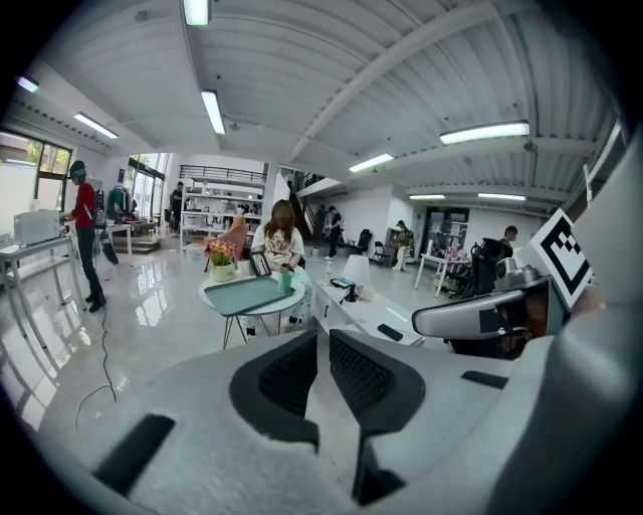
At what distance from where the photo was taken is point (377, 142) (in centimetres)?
255.5

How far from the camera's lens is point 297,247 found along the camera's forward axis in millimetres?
1448

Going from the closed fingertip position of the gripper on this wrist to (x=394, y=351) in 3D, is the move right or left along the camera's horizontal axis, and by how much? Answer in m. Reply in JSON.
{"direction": "right", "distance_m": 0.027}

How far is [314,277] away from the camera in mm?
2945

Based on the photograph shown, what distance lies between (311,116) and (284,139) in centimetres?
108.5

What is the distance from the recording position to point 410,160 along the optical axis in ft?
8.936

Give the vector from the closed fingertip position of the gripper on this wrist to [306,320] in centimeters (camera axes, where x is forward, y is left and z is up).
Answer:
(137.5, 16.1, -59.7)

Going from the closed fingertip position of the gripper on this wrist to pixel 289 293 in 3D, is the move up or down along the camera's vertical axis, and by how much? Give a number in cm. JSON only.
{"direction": "down", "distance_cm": 10.5}

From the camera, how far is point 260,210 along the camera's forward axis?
3731mm

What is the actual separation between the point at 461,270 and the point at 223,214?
5.819 m

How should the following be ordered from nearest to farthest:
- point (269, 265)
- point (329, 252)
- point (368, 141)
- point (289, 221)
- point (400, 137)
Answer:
point (269, 265), point (289, 221), point (400, 137), point (368, 141), point (329, 252)

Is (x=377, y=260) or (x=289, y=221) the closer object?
(x=289, y=221)

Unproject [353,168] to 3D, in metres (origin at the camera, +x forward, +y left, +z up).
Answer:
(3.250, -0.739, 2.093)

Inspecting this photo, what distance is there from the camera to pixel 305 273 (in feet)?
4.360

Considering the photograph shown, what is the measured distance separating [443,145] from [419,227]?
12.535 ft

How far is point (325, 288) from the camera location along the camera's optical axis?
139.1cm

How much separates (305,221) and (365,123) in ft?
14.872

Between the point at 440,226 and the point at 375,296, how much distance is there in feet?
18.575

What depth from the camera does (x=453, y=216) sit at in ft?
14.818

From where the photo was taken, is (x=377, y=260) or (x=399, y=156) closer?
(x=399, y=156)

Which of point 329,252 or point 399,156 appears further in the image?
point 329,252

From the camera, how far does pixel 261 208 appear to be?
3683 millimetres

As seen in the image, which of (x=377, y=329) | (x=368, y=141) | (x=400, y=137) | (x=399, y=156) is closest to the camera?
(x=377, y=329)

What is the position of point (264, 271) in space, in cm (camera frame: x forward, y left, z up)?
(82.0, 32.0, -7.9)

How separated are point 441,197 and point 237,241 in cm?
526.5

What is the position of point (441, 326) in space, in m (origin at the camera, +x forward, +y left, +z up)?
(0.108, -0.107, -0.062)

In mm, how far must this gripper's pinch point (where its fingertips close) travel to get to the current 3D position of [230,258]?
751
